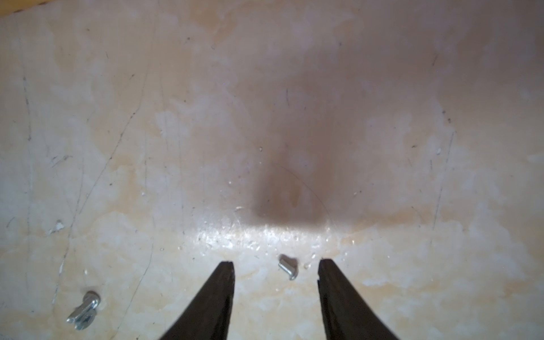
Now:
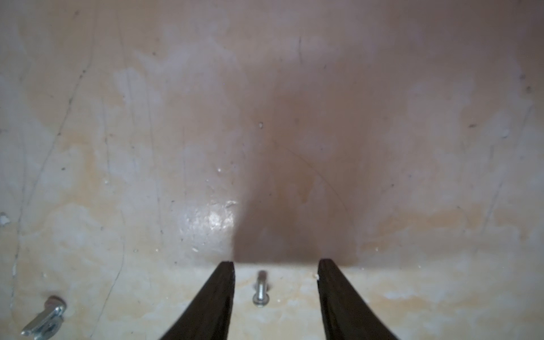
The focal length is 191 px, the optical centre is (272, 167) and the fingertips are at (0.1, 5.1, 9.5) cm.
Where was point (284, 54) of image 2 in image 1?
[276, 100]
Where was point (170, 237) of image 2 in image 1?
[190, 237]
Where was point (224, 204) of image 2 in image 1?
[233, 209]
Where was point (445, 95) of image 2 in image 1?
[391, 125]
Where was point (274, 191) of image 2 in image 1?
[271, 198]
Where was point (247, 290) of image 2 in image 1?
[251, 281]
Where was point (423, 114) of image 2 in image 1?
[378, 138]
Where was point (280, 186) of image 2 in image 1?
[275, 194]
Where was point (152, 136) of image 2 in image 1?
[180, 158]
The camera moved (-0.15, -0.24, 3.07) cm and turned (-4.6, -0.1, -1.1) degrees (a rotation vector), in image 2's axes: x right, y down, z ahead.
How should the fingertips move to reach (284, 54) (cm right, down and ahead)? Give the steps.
Match in image 1: (276, 100)
Lens distortion: small
Without the rotation = (276, 100) rotated by (4.6, 0.1, 1.1) degrees = (278, 82)
Disparity in y = 82 − 54 = 28 px
Pixels from centre = 82 − 167 = -85 px
Depth = (focal length × move down − pixels from centre × move ahead) ÷ disparity = (191 × (-0.24) − (-85) × 3.07) ÷ 28 = (-45.84 − (-260.95)) ÷ 28 = 215.11 ÷ 28 = 7.7 cm
Right of the camera ≈ 0.5 cm
Down from the camera ≈ -4.3 cm
From the fingertips = (right, down, depth) − fingertips = (0.5, -4.3, 7.7) − (0.1, 5.1, 9.5) = (0.4, -9.4, -1.8) cm
Between the fingers? no
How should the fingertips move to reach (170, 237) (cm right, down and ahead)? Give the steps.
Match in image 1: (190, 237)
Lens distortion: small
Without the rotation = (190, 237) rotated by (4.6, 0.1, 1.1) degrees = (191, 219)
Disparity in x = 191 − 170 = 21 px
Pixels from centre = 191 − 272 = -81 px
Depth = (focal length × move right − pixels from centre × move ahead) ÷ disparity = (191 × (-0.15) − (-81) × 3.07) ÷ 21 = (-28.65 − (-248.67)) ÷ 21 = 220.02 ÷ 21 = 10.5 cm
Right of the camera ≈ -5.7 cm
Down from the camera ≈ 3.6 cm
From the fingertips = (right, down, depth) − fingertips = (-5.7, 3.6, 10.5) − (0.1, 5.1, 9.5) = (-5.8, -1.5, 1.0) cm
Between the fingers? no
